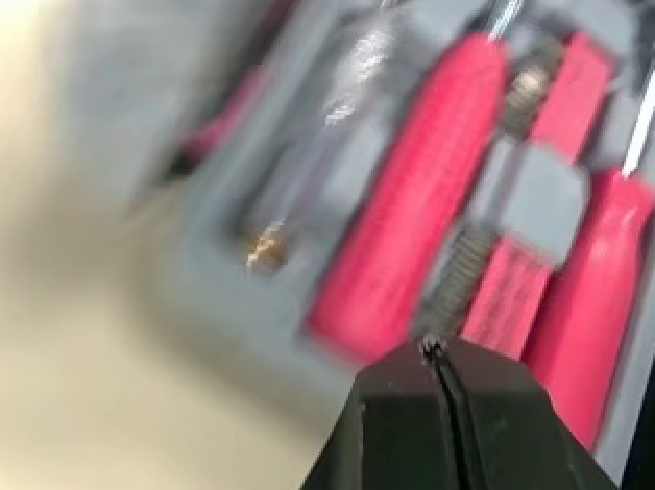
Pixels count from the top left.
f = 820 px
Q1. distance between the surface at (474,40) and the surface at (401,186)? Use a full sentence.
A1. distance from the surface at (474,40) to the surface at (401,186) is roughly 0.049 meters

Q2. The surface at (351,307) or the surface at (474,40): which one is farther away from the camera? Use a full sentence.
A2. Of the surface at (351,307) and the surface at (474,40), the one with the larger depth is the surface at (474,40).

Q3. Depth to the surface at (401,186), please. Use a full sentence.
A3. As far as I can tell, the surface at (401,186) is 0.184 meters from the camera.

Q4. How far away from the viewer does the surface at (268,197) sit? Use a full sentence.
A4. The depth at the surface at (268,197) is 0.178 meters.

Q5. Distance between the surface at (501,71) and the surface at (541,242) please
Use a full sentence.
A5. The surface at (541,242) lies at a distance from the surface at (501,71) of about 0.044 meters.

